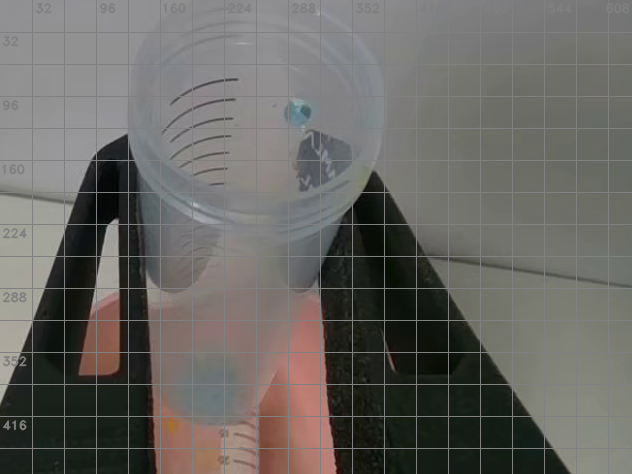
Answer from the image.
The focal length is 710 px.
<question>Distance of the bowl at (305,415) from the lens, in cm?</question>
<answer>Approx. 29.1 cm.</answer>
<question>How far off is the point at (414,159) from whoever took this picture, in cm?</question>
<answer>Approx. 31.1 cm.</answer>
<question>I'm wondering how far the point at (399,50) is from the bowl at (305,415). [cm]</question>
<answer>Approx. 14.5 cm.</answer>
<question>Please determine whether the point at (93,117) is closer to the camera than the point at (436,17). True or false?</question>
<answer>False.</answer>
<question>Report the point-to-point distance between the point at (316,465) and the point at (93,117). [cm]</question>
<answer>Approx. 16.8 cm.</answer>
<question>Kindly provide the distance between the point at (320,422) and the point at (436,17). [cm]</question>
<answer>Approx. 15.7 cm.</answer>
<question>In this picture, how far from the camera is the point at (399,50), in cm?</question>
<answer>Approx. 25.3 cm.</answer>
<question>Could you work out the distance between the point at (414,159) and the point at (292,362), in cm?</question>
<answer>Approx. 9.9 cm.</answer>
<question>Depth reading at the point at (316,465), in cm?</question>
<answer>Approx. 28.7 cm.</answer>
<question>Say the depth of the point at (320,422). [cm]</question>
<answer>Approx. 28.8 cm.</answer>
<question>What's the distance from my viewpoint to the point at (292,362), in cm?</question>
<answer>Approx. 29.2 cm.</answer>
